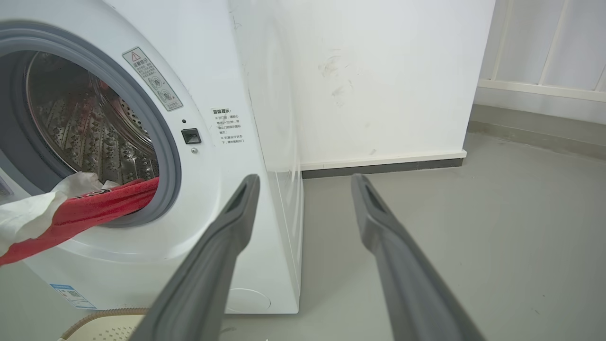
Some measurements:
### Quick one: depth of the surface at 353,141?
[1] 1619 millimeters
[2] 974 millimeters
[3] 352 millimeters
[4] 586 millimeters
2

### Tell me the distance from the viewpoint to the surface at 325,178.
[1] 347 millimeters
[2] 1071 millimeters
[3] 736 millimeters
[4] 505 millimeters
2

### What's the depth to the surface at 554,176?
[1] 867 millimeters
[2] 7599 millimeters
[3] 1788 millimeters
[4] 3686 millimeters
1

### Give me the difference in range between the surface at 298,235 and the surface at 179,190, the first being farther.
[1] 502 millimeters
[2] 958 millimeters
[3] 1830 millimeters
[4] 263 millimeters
4

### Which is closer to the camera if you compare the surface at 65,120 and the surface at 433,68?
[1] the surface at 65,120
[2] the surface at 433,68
1

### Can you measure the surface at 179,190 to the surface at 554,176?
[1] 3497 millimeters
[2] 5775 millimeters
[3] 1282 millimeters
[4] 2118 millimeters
3

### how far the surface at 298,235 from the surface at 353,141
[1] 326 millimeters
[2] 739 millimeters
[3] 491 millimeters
3

